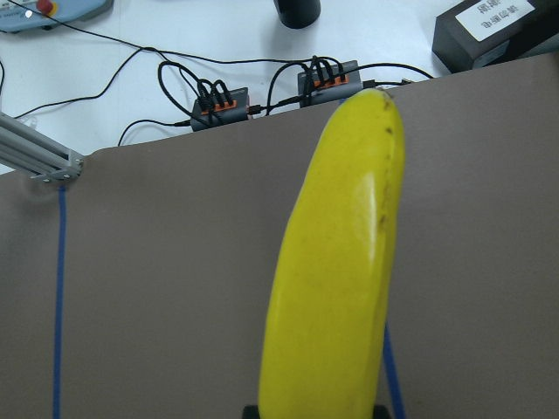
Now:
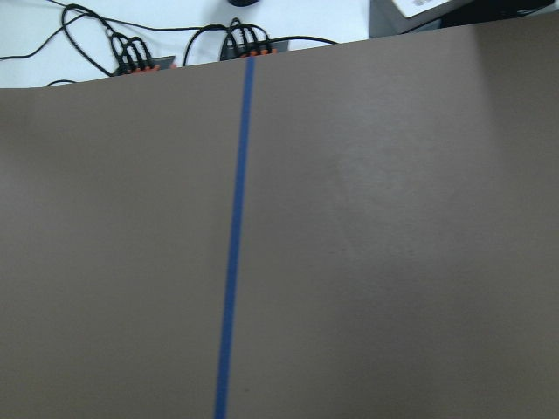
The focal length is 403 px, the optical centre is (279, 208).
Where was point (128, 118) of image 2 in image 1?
[237, 168]
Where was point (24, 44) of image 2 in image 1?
[90, 83]
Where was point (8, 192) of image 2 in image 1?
[140, 246]
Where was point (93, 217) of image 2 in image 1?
[226, 264]
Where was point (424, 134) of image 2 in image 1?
[520, 167]
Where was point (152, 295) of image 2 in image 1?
hidden
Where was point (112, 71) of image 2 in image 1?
[185, 106]
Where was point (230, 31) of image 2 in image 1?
[305, 66]
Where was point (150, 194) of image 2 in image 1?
[275, 239]
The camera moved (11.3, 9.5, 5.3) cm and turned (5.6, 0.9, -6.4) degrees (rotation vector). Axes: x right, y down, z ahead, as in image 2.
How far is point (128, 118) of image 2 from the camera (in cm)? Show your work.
In image 1: (237, 168)
Lens distortion: small
With the camera's turn undone = (237, 168) rotated by (-5.6, -0.9, 6.4) degrees = (233, 203)
Shift in x = 233 - 128 = 105 px
Pixels from centre = 233 - 279 = -46 px
Depth = (focal length × move right - pixels from centre × move ahead) / shift = (403 × 11.3 - (-46) × 5.3) / 105 = (4553.9 - (-243.8)) / 105 = 4797.7 / 105 = 45.7 cm
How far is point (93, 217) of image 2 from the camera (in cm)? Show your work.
In image 1: (226, 264)
Lens distortion: small
With the camera's turn undone = (226, 264) rotated by (-5.6, -0.9, 6.4) degrees = (210, 298)
Shift in x = 210 - 93 = 117 px
Pixels from centre = 210 - 279 = -69 px
Depth = (focal length × move right - pixels from centre × move ahead) / shift = (403 × 11.3 - (-69) × 5.3) / 117 = (4553.9 - (-365.7)) / 117 = 4919.6 / 117 = 42.0 cm
